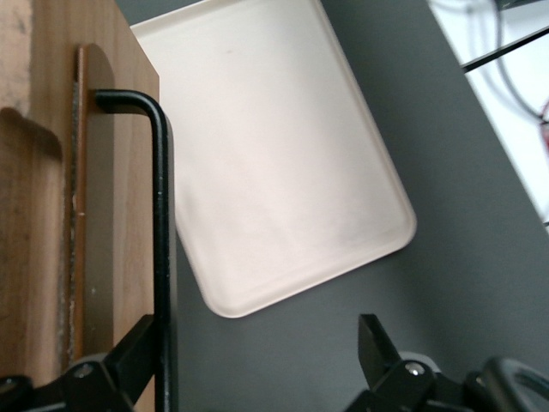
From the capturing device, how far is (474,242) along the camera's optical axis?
1.325 ft

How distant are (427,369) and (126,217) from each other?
158mm

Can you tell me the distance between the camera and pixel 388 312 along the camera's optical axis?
394 mm

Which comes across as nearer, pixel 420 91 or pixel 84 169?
pixel 84 169

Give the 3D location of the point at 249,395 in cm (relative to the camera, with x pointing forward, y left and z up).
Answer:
(38.1, 3.4, -21.9)

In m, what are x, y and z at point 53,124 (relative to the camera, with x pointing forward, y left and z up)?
(0.131, 0.090, 0.033)

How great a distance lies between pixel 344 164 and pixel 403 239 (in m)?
0.116

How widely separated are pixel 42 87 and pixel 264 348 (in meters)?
0.343

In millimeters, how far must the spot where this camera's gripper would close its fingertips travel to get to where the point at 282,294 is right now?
243

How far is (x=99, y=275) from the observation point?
0.147 metres

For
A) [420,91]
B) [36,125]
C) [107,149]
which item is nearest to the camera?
[36,125]

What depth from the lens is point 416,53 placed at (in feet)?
1.386

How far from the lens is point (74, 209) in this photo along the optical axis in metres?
0.139

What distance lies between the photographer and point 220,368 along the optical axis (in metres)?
0.383

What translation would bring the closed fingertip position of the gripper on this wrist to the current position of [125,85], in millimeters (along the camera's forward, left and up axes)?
(44, 83, 127)

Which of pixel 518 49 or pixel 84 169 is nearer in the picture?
pixel 84 169

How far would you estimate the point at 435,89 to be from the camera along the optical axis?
0.419 metres

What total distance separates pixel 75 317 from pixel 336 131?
1.141 feet

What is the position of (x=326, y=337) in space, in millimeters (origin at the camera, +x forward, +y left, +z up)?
(389, -57, -155)

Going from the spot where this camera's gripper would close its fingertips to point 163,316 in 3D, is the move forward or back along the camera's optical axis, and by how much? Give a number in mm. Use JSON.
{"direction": "back", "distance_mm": 19}

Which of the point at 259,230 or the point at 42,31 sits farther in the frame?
the point at 259,230

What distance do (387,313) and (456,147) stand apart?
0.737ft

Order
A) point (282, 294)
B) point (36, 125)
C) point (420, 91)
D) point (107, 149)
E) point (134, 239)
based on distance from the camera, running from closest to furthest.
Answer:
point (36, 125)
point (107, 149)
point (134, 239)
point (282, 294)
point (420, 91)

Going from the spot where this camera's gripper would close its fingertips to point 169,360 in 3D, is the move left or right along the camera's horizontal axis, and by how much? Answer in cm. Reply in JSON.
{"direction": "left", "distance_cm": 3.5}

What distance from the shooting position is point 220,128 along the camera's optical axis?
1.337ft

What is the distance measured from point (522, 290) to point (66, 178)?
19.02 inches

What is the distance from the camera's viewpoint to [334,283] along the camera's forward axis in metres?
0.395
